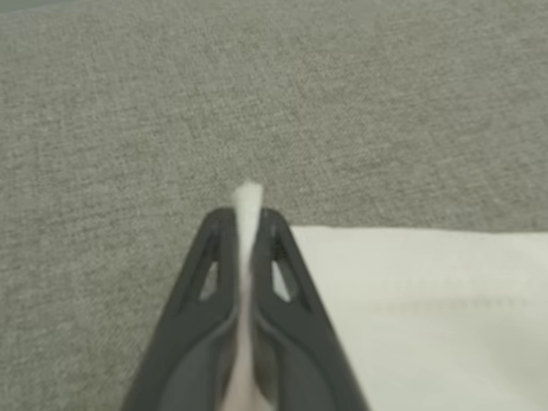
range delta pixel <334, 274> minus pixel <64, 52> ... -3 centimeters
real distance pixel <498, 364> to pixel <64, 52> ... 13 centimeters
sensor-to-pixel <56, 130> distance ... 14 centimeters
